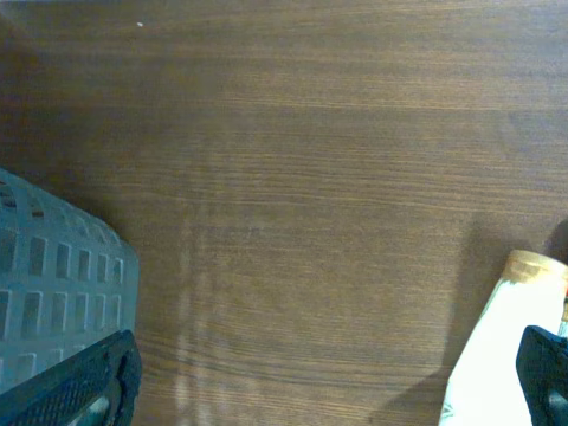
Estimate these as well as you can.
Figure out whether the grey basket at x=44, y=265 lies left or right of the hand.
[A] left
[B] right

[A]

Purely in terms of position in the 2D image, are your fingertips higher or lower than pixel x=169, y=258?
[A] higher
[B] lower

[B]

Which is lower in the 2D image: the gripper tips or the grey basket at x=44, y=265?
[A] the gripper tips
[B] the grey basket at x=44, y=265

[A]

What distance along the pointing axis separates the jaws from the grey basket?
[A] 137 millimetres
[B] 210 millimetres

[A]

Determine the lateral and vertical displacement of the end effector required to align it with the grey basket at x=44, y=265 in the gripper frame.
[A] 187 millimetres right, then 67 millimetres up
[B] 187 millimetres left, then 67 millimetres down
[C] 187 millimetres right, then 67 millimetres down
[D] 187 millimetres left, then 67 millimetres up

[B]

